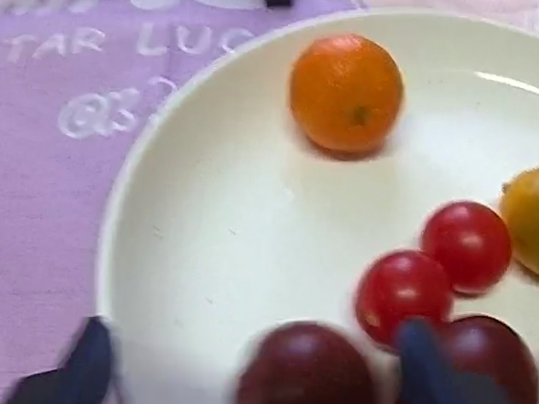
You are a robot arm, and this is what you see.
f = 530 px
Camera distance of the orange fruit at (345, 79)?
approx. 18.6 centimeters
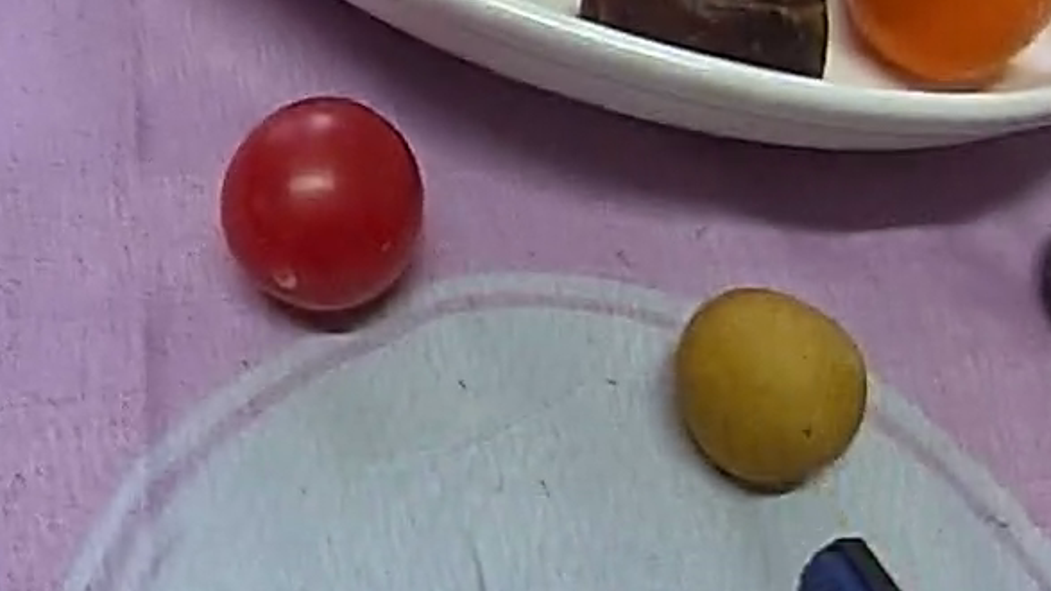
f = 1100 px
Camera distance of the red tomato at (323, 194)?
approx. 14.6 centimeters
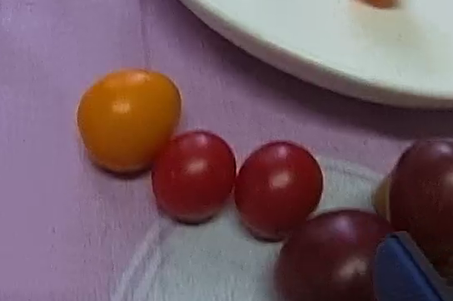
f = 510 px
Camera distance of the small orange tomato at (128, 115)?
approx. 17.4 centimeters
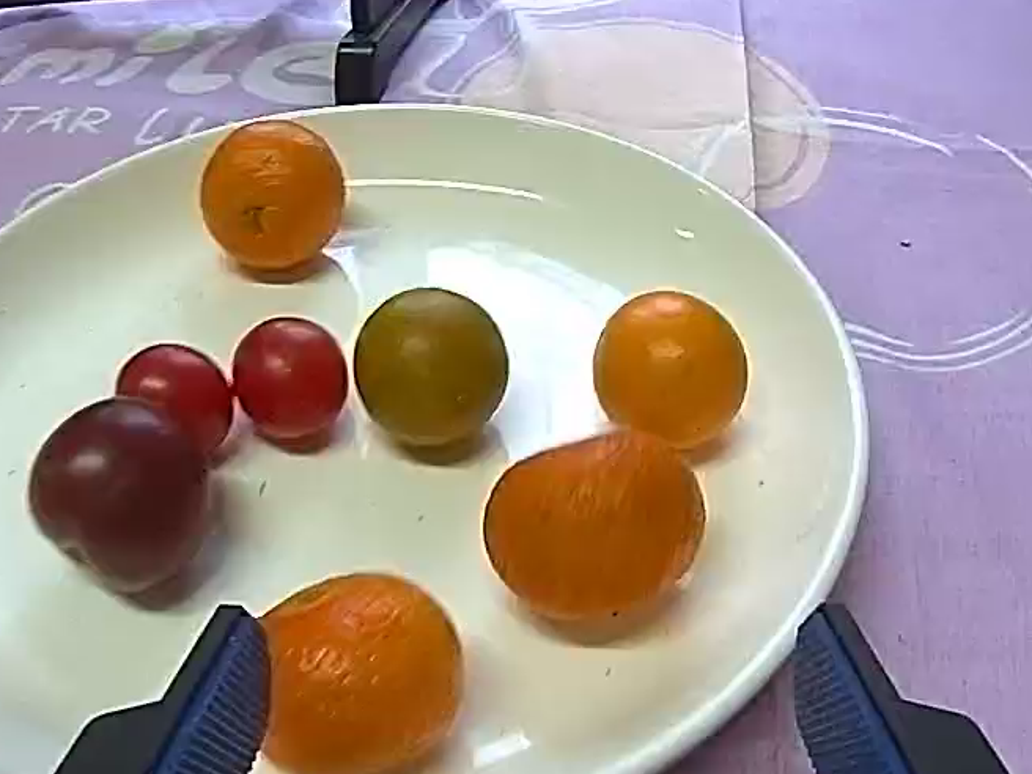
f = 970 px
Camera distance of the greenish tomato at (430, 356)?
approx. 22.6 centimeters
